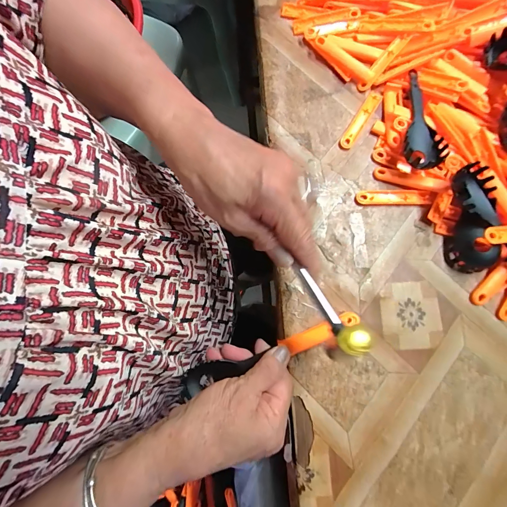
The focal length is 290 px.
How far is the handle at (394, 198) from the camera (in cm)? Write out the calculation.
Opposite edges: (354, 197), (433, 197)
Real span ≈ 8.1 cm
Span in pixels = 433 - 354 = 79 px
Distance from the camera = focal length · real span / span in pixels = 290 · 8.1 / 79 = 29.7 cm
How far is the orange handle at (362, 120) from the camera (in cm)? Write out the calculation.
Opposite edges: (378, 92), (341, 149)
Real span ≈ 7.4 cm
Span in pixels = √((378 - 341)² + (149 - 92)²) = 68 px
Distance from the camera = focal length · real span / span in pixels = 290 · 7.4 / 68 = 31.6 cm
